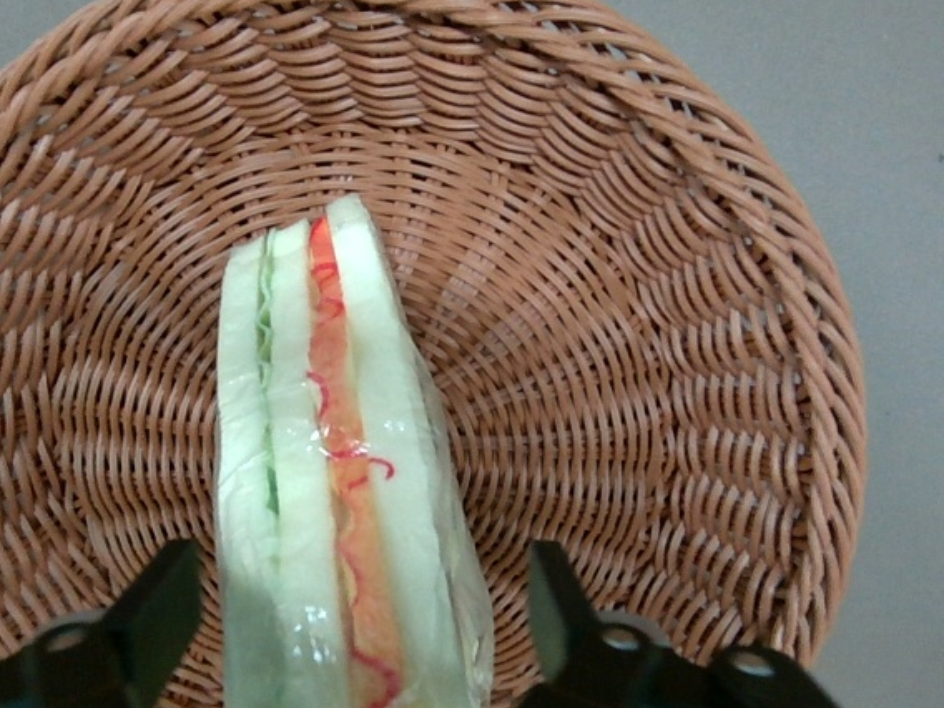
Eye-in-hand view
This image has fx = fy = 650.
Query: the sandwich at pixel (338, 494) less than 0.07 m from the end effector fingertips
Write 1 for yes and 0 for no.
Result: 1
